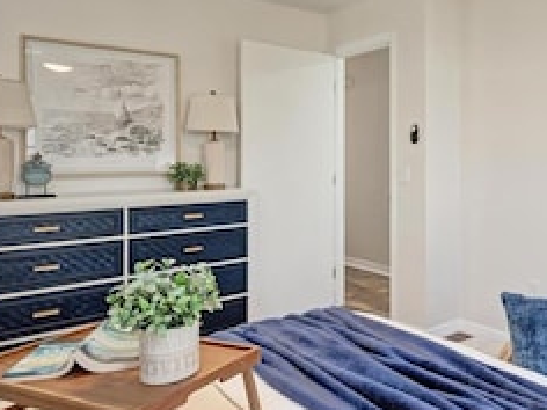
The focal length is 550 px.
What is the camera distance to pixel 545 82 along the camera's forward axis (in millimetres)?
3069

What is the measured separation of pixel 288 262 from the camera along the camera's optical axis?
14.2 ft

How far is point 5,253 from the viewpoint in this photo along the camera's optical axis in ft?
11.1

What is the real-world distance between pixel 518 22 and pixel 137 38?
98.3 inches

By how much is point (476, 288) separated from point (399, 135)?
47.7 inches

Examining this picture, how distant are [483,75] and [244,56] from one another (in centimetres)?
172

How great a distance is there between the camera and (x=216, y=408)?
5.61 ft

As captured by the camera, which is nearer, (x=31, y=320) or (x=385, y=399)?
(x=385, y=399)

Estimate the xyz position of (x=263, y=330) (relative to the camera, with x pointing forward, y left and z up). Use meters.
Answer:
(2.23, 0.00, -0.46)

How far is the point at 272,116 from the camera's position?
4.30 metres

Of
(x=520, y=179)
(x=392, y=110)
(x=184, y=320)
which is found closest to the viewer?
(x=184, y=320)

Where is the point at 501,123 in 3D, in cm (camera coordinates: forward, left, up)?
(342, -152, 54)

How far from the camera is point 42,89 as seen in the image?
3.80 metres

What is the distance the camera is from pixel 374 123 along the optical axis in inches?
243

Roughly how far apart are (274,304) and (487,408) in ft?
9.62

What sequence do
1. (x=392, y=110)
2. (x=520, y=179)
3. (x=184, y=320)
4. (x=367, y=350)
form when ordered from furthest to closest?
(x=392, y=110) → (x=520, y=179) → (x=367, y=350) → (x=184, y=320)

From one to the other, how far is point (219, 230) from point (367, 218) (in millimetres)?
2812

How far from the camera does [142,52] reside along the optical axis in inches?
157

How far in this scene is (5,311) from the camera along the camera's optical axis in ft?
11.2

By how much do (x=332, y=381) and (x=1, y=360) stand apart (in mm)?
849

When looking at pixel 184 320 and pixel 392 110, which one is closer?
pixel 184 320

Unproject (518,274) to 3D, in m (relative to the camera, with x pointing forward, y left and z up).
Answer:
(3.37, -1.59, -0.47)

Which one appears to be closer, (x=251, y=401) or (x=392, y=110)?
(x=251, y=401)
